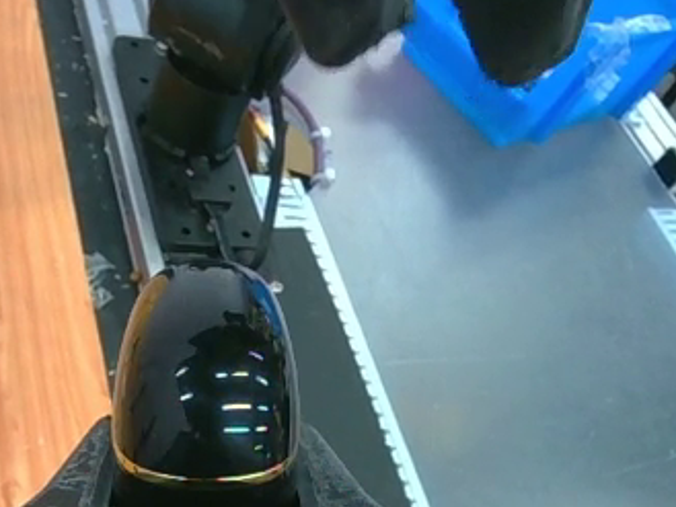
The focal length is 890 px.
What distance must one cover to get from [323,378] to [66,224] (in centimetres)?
17.6

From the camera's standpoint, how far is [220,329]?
107mm

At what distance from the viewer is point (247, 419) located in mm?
99

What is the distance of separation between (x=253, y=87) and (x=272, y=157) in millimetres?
66

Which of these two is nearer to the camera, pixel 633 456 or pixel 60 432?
pixel 60 432

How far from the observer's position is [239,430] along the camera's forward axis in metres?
0.097

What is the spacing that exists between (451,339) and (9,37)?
362mm

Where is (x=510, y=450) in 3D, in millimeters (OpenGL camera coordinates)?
(102, -119, -543)

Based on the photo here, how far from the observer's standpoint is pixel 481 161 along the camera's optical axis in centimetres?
74.5

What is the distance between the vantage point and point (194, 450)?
0.094 m

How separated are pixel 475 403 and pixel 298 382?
119 mm

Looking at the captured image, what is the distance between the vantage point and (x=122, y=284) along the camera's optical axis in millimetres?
524

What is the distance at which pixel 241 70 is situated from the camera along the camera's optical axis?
0.514m

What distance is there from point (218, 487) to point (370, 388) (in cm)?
43.9

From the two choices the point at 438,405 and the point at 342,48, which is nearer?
the point at 342,48

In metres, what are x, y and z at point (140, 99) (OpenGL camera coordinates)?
(-0.134, 0.103, -0.597)

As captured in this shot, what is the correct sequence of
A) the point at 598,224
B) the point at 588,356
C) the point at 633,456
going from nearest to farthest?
the point at 633,456 → the point at 588,356 → the point at 598,224

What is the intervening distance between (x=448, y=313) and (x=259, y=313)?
49.6 cm

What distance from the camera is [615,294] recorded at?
2.292 feet

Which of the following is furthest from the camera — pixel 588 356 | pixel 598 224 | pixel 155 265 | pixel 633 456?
pixel 598 224

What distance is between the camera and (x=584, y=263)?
70.9 cm

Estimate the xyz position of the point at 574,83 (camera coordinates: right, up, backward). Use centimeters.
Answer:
(17.7, 12.8, -72.5)

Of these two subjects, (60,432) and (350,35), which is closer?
(350,35)
